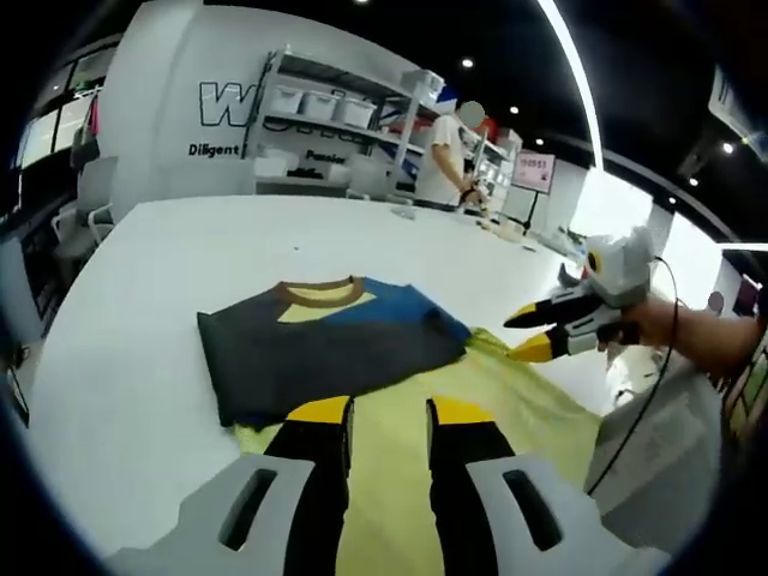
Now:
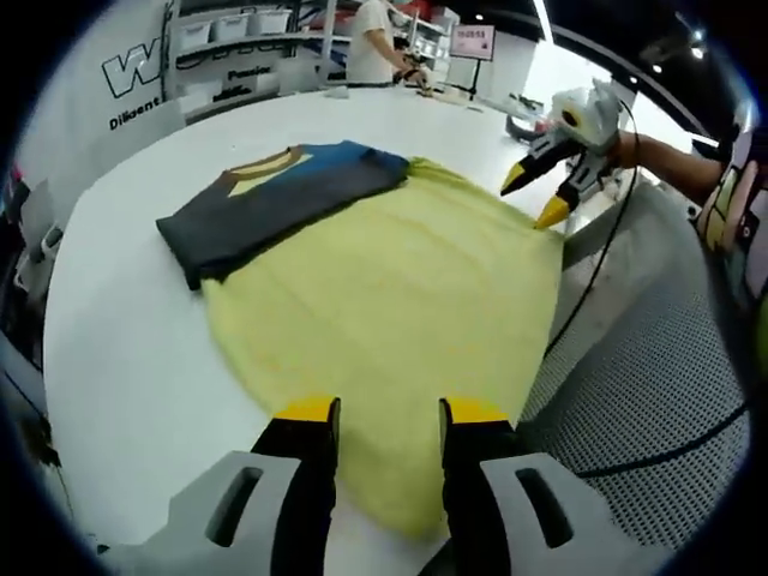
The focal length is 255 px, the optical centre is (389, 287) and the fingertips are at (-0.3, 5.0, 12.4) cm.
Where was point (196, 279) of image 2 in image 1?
[230, 419]
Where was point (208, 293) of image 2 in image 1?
[240, 440]
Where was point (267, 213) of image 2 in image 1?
[316, 363]
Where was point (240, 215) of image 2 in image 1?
[288, 355]
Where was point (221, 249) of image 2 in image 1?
[263, 396]
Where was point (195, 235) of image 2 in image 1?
[236, 363]
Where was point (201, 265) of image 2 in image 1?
[239, 415]
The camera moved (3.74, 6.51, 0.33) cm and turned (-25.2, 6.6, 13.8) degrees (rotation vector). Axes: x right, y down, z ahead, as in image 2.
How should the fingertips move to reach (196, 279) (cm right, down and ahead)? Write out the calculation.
Match in image 1: (230, 419)
Lens distortion: too large to triangulate
Estimated depth ≈ 15.9 cm
Right of the camera ≈ -15.3 cm
Down from the camera ≈ -0.7 cm
From the fingertips = (right, down, depth) − fingertips = (-15.3, -0.7, 15.9) − (-0.3, 5.0, 12.4) = (-15.0, -5.7, 3.5) cm
Between the fingers? no
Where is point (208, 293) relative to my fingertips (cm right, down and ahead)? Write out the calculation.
Match in image 1: (240, 440)
Lens distortion: too large to triangulate
Estimated depth ≈ 16.3 cm
Right of the camera ≈ -14.2 cm
Down from the camera ≈ 0.4 cm
From the fingertips = (right, down, depth) − fingertips = (-14.2, 0.4, 16.3) − (-0.3, 5.0, 12.4) = (-13.9, -4.6, 3.9) cm
Between the fingers? no
